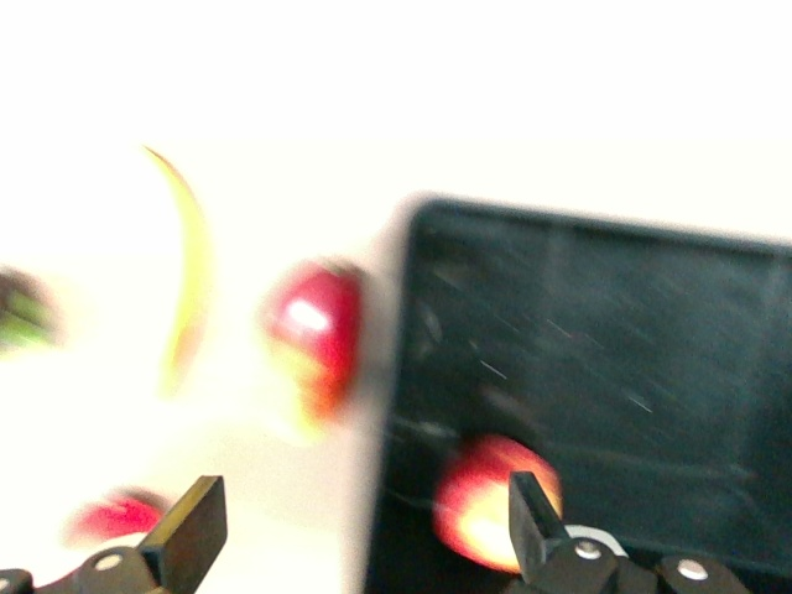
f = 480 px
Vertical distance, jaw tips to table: 158 mm
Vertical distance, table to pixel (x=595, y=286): 0 mm
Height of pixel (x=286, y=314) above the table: 50 mm
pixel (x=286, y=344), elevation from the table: 54 mm
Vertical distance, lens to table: 296 mm
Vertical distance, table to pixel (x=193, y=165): 0 mm
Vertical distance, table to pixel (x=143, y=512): 19 mm
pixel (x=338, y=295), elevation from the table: 42 mm
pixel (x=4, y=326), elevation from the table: 36 mm
